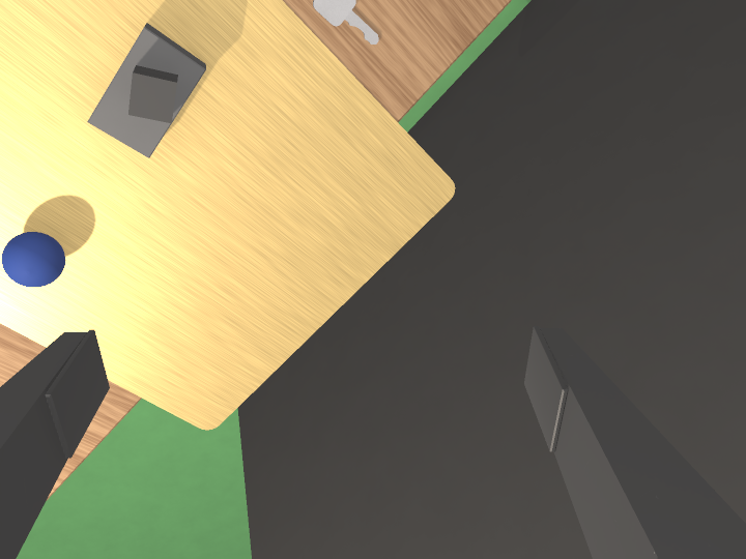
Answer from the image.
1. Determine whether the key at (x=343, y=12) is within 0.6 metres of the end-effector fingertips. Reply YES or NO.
YES.
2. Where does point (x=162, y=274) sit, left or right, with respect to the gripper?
My answer: left.
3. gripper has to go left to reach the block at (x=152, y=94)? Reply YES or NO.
YES.
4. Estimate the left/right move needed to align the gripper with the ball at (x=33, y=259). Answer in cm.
21.3 centimetres to the left.
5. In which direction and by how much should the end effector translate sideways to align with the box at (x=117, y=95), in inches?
5.7 inches to the left, more or less.
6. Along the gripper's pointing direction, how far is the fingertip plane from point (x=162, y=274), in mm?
About 308 millimetres along the axis.
